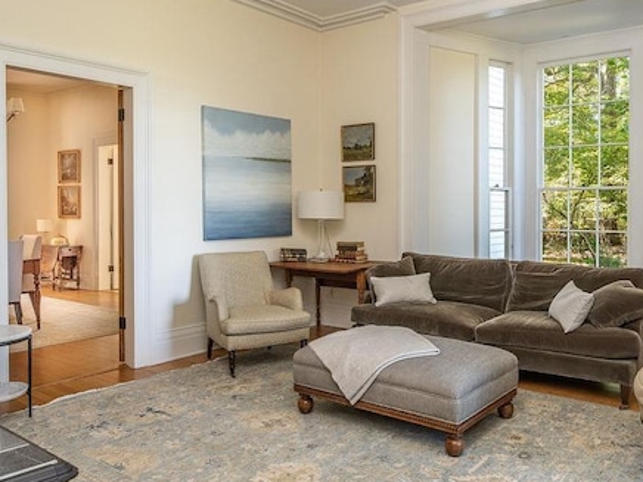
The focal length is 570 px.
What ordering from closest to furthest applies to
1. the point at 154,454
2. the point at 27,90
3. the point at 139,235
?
the point at 154,454 < the point at 139,235 < the point at 27,90

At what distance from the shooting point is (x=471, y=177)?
6.47 metres

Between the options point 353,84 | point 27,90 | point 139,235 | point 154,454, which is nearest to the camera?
point 154,454

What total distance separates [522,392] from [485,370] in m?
0.95

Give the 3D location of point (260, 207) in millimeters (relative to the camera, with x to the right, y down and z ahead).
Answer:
(-583, -332, 5628)

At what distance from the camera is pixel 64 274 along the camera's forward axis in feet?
30.3

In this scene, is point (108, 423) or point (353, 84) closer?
point (108, 423)

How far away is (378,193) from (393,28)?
1674mm

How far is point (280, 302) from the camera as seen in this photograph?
5.01m

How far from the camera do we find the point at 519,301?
4476 millimetres

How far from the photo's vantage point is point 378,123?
19.0 ft

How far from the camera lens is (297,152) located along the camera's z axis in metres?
6.01

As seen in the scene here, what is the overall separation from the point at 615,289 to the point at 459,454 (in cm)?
171

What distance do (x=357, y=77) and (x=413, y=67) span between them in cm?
64

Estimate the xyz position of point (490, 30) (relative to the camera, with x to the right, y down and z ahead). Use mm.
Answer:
(1907, -2383, 6227)

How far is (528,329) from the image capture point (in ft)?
12.9

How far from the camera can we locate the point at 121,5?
178 inches

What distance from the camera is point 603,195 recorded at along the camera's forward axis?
636 centimetres

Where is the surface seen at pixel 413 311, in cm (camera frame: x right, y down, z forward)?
(73, 56, 450)

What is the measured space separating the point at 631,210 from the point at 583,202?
62 cm

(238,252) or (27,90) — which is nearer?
(238,252)

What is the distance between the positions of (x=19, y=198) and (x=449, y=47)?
22.5 ft
